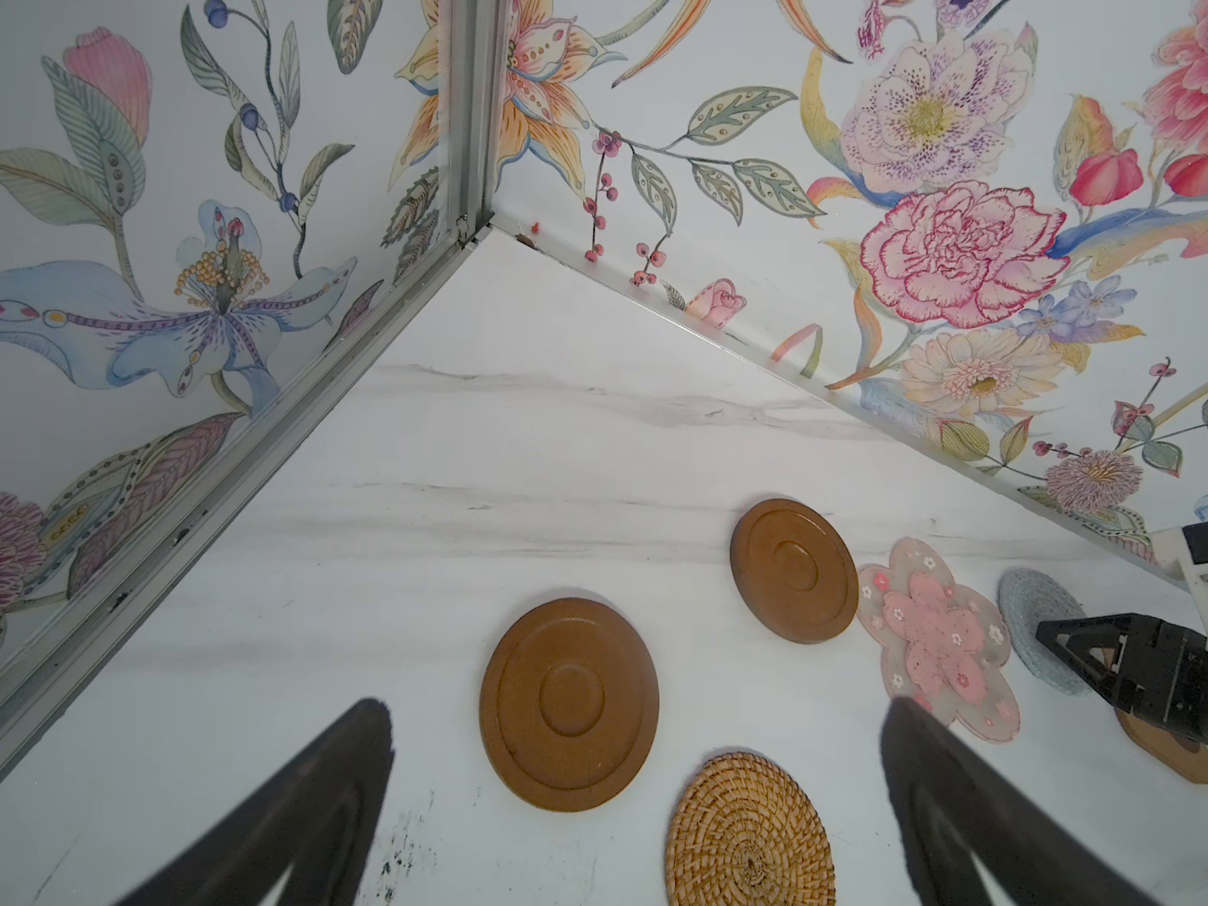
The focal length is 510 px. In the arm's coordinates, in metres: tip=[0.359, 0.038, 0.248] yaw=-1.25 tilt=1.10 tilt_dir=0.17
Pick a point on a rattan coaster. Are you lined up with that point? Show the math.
Rattan coaster: pixel (747, 854)
Where the gripper would land if lowered vertically: (504, 794)
Error right in the picture ≈ 0.144 m
Error up in the picture ≈ -0.028 m
Picture right, in the arm's axes = (cos(yaw), sin(yaw)) = (cos(-1.25), sin(-1.25)) = (0.315, -0.949)
Picture up, in the arm's axes = (-sin(yaw), cos(yaw)) = (0.949, 0.315)
Move = error right × picture right + error up × picture up = 0.144 × (0.315, -0.949) + (-0.028) × (0.949, 0.315) = (0.019, -0.145) m
Goal = tip + move = (0.359, 0.038) + (0.019, -0.145) = (0.378, -0.107) m
Length of the move = √(0.019² + (-0.145)²) = 0.146 m
Lined up (within 0.02 m)? 0.146 ≥ 0.02, so no
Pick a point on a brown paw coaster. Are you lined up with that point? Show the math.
Brown paw coaster: pixel (571, 684)
Where the gripper would land if lowered vertically: (504, 794)
Error right in the picture ≈ 0.032 m
Error up in the picture ≈ 0.053 m
Picture right, in the arm's axes = (cos(yaw), sin(yaw)) = (cos(-1.25), sin(-1.25)) = (0.315, -0.949)
Picture up, in the arm's axes = (-sin(yaw), cos(yaw)) = (0.949, 0.315)
Move = error right × picture right + error up × picture up = 0.032 × (0.315, -0.949) + 0.053 × (0.949, 0.315) = (0.060, -0.014) m
Goal = tip + move = (0.359, 0.038) + (0.060, -0.014) = (0.419, 0.024) m
Length of the move = √(0.060² + (-0.014)²) = 0.062 m
Lined up (within 0.02 m)? 0.062 ≥ 0.02, so no
